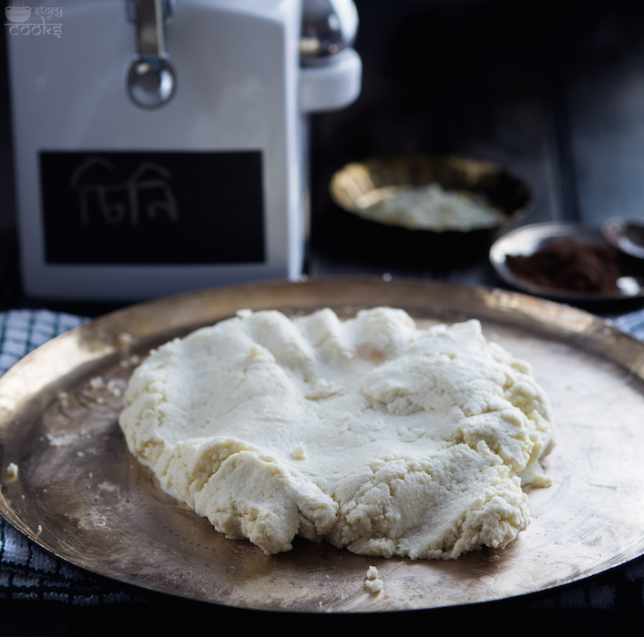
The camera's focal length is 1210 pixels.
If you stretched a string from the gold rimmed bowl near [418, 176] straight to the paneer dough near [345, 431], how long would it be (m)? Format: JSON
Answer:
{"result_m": 0.284}
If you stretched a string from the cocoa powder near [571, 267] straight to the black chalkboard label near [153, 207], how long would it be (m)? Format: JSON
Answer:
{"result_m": 0.204}
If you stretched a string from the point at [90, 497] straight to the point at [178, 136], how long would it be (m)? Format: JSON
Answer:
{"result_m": 0.182}
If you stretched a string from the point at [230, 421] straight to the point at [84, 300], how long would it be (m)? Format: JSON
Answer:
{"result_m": 0.151}
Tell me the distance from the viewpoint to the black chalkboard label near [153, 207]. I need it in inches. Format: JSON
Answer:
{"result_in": 22.2}
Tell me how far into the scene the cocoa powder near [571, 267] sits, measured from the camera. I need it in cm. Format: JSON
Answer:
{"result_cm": 59.3}
